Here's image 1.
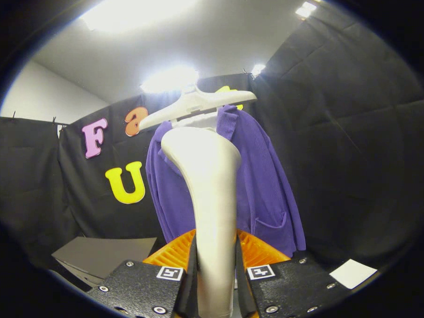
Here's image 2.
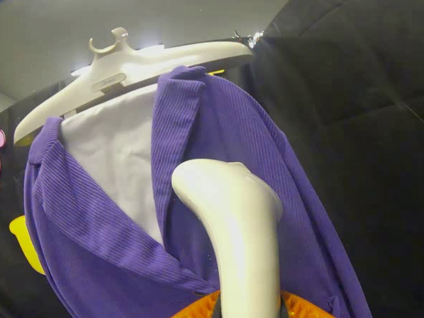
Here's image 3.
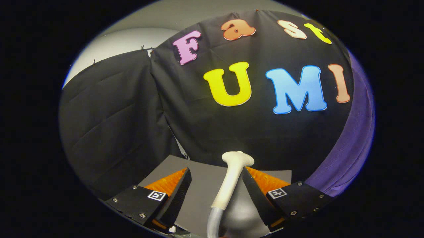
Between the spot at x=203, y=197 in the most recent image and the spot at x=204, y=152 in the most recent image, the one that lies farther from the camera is the spot at x=204, y=152 in the most recent image.
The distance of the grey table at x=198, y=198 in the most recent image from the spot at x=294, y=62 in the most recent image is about 841 millimetres.
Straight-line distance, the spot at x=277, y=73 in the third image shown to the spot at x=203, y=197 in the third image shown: 732 millimetres.
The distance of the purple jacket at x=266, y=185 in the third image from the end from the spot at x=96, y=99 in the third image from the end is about 3208 millimetres.
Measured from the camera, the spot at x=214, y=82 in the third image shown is 657 millimetres away.
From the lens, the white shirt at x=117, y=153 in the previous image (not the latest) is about 236 millimetres away.
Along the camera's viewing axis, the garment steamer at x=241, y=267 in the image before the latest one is 99 millimetres out.
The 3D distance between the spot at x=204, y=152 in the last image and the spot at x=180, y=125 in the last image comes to 347 millimetres.
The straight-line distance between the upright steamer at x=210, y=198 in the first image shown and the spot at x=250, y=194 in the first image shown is 265 millimetres.
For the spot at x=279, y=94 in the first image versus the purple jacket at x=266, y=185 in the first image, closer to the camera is the purple jacket at x=266, y=185 in the first image.
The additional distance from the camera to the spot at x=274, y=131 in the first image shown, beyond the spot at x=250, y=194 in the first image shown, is 639 millimetres.
